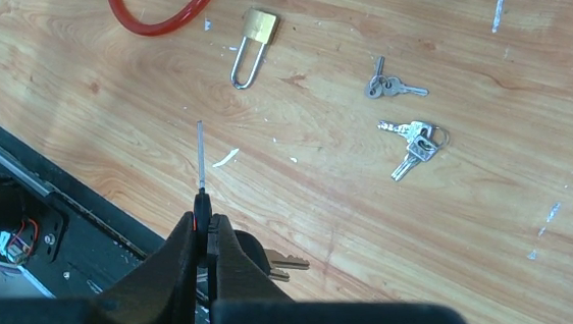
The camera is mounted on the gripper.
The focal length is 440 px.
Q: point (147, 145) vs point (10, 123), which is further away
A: The more distant is point (10, 123).
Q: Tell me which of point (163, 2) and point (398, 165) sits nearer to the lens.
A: Looks like point (398, 165).
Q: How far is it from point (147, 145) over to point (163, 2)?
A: 0.156 meters or so.
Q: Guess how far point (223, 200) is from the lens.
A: Roughly 0.429 meters.
